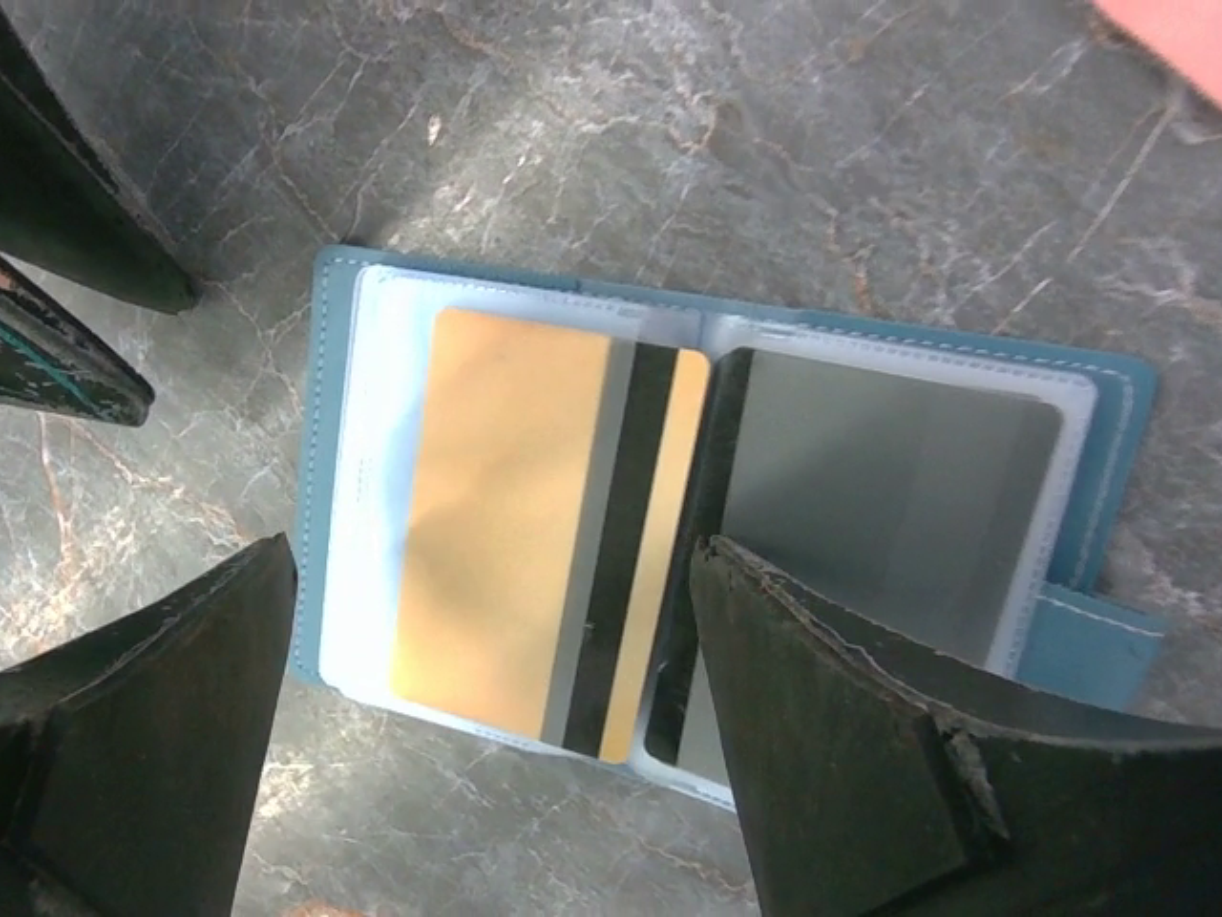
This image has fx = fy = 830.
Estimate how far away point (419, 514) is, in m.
0.171
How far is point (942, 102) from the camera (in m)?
0.142
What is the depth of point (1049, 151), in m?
0.138
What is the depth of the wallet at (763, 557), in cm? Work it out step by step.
True size: about 16.1 cm
Opposite edges: (298, 493), (1119, 606)
Apparent size = sqrt((1119 - 298)^2 + (606 - 493)^2) = 829 px
Depth = focal length * true size / apparent size = 830 * 16.1 / 829 = 16.1 cm
